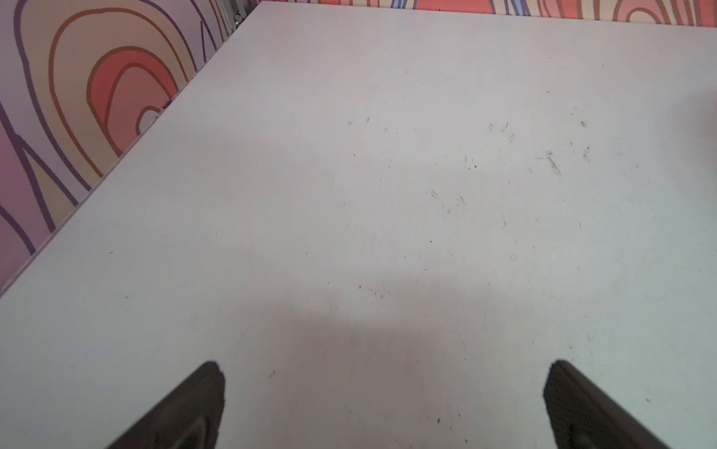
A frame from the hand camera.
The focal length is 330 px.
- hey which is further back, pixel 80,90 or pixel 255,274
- pixel 80,90
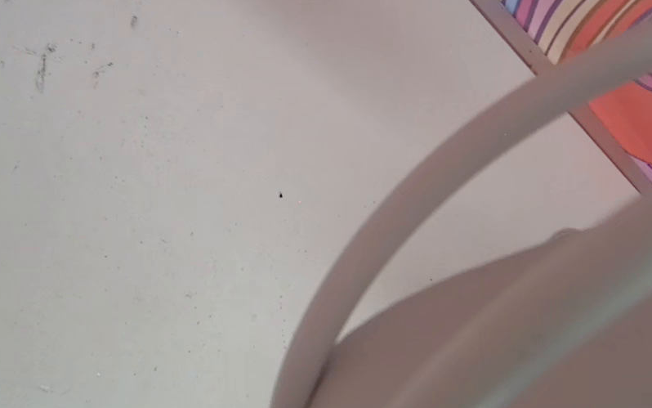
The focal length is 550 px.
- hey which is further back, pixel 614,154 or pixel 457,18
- pixel 614,154
